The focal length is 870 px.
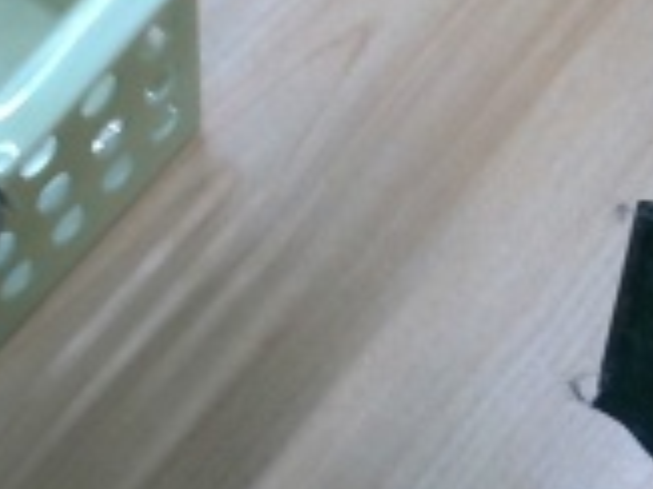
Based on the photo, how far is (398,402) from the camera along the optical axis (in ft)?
0.607

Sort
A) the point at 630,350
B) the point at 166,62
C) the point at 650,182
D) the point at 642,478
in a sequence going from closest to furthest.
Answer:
the point at 630,350, the point at 166,62, the point at 642,478, the point at 650,182

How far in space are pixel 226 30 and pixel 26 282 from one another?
0.275 ft

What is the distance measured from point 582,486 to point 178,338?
0.279 ft

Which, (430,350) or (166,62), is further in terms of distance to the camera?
(430,350)

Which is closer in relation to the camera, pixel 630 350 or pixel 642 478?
pixel 630 350

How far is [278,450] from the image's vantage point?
0.179 m

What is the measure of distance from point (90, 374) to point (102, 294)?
1.8 centimetres

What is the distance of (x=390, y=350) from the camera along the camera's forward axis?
0.189 m

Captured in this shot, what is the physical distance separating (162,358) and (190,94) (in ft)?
0.186

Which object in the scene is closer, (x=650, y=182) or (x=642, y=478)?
(x=642, y=478)

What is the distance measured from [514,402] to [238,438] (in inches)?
2.22

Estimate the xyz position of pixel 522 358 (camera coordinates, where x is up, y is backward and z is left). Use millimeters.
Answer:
(-24, -191, -39)

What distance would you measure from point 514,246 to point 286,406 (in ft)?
0.201

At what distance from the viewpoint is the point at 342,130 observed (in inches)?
8.16

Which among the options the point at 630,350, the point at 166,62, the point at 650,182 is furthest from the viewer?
the point at 650,182

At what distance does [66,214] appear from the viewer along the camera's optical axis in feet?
0.540

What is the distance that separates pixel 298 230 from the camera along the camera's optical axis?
0.647 feet

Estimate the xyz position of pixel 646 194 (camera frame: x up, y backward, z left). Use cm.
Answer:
(1.1, -20.7, -6.8)

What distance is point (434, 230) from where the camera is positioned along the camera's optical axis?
20.0 cm

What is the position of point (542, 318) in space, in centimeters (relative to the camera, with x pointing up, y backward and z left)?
(-1.5, -19.5, -4.4)

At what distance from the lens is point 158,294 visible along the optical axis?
0.619ft

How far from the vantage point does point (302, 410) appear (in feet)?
0.599
